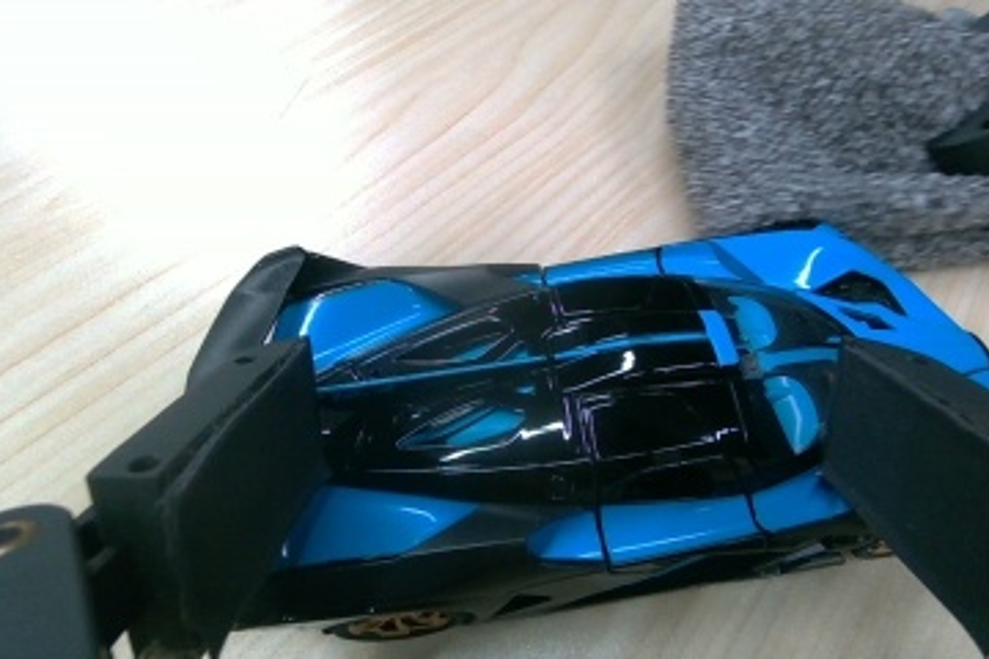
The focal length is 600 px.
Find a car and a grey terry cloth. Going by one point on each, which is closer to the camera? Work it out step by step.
Car: at (572, 407), depth ≈ 9.9 cm
Grey terry cloth: at (820, 86), depth ≈ 14.6 cm
Compare the depths: 9.9 < 14.6
Closer: car
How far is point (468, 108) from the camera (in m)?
0.198
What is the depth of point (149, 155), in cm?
18.6
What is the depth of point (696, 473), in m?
0.098
